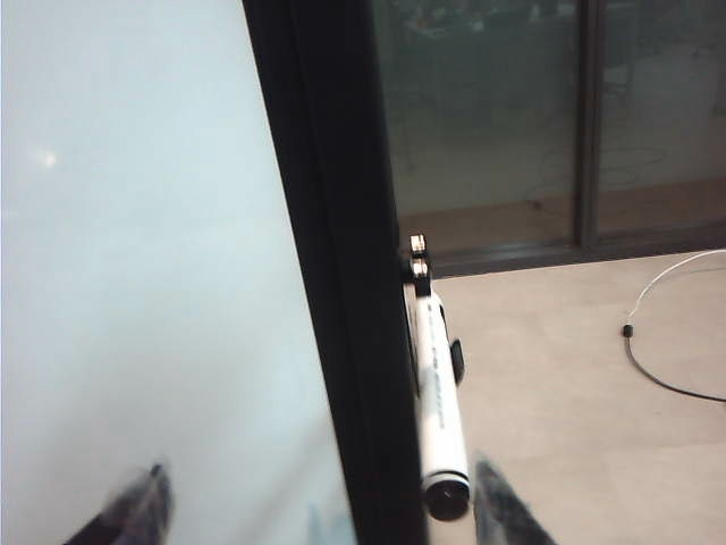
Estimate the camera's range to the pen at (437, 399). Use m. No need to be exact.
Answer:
Somewhere near 0.19 metres.
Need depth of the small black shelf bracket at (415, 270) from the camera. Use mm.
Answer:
I'd say 185 millimetres.
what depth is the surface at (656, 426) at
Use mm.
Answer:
Roughly 1251 millimetres from the viewpoint.
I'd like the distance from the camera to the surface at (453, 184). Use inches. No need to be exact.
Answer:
That's 71 inches.
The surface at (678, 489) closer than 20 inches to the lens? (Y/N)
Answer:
N
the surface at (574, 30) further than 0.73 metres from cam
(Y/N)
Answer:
Y
